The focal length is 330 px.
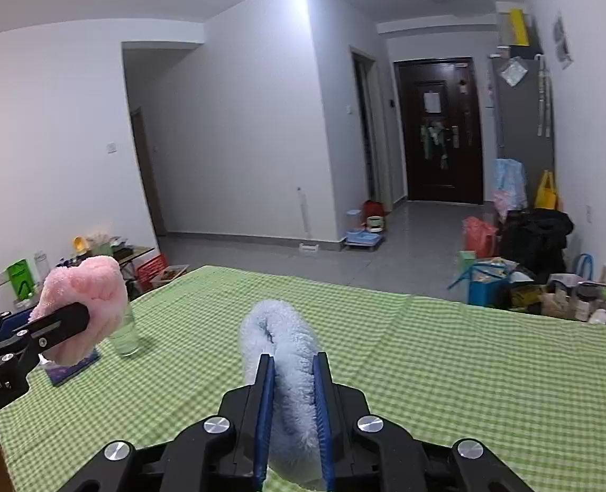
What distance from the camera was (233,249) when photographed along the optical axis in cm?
356.1

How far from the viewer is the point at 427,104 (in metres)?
4.177

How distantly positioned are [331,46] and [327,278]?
7.484ft

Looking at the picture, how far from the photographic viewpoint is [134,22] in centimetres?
236.8

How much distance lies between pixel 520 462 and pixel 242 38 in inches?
143.12

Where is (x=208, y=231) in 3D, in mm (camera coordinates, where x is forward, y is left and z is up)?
(4009, 1196, 200)

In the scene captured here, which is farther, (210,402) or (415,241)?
(415,241)

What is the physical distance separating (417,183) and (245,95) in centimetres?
284.1

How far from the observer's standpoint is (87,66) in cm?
208.4

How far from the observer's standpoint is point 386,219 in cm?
392.6

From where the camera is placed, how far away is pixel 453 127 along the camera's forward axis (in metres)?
4.089

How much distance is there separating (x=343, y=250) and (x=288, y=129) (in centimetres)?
127.3

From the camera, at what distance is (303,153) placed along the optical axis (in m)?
2.969

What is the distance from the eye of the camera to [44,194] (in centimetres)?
195.3

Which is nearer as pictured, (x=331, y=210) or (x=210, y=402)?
(x=210, y=402)

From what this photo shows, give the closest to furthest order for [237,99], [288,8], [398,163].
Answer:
[288,8]
[237,99]
[398,163]

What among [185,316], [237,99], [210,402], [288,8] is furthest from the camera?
[237,99]

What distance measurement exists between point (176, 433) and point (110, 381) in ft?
0.723

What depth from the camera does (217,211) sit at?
3.799m

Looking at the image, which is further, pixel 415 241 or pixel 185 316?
pixel 415 241

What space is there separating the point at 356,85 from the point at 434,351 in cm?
343.5

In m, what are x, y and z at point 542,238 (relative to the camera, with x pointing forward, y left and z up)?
(1.371, -1.255, 0.077)

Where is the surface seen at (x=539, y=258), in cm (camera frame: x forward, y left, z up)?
(142.0, -127.6, -3.2)
